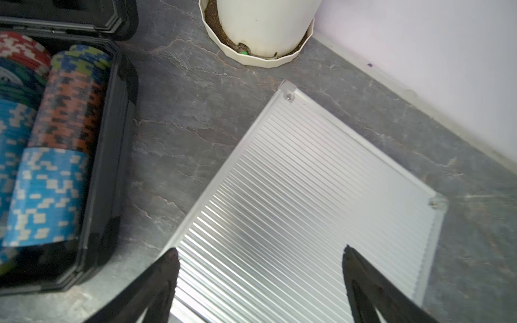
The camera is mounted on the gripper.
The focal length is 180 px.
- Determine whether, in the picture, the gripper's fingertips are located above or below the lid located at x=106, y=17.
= below
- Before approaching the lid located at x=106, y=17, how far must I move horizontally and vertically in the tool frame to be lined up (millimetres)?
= left 150, up 123
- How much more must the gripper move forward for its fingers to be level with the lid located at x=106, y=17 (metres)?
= 0.149
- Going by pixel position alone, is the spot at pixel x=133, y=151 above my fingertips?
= yes
